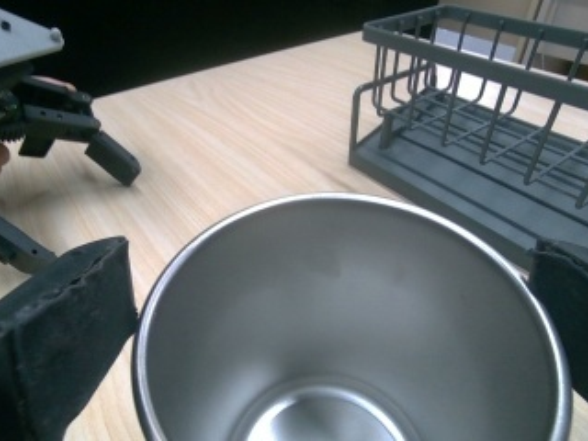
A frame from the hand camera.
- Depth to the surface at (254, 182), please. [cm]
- 30.5 cm
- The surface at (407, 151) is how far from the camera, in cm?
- 30.4 cm
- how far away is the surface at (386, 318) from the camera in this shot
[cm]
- 11.2 cm
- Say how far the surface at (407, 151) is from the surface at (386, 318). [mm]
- 216 mm
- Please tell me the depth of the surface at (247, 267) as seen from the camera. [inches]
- 4.0 in
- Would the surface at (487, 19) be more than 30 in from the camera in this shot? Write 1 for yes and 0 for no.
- 0
